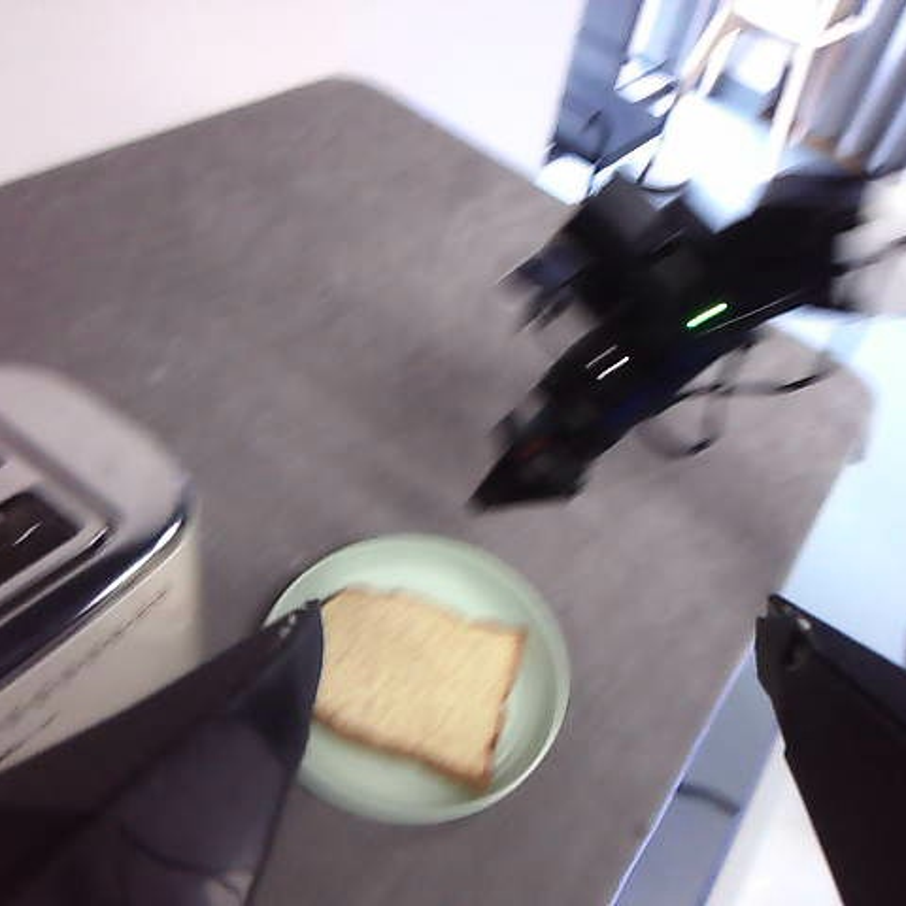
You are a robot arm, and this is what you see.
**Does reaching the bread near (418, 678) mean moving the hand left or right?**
left

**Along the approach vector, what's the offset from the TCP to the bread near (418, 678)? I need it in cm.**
34.9 centimeters

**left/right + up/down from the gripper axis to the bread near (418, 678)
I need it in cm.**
left: 8.0 centimeters, down: 25.5 centimeters

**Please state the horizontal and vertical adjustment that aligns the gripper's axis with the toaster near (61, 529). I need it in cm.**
left: 21.7 centimeters, down: 9.6 centimeters

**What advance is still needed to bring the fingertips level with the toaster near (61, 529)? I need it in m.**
0.237 meters

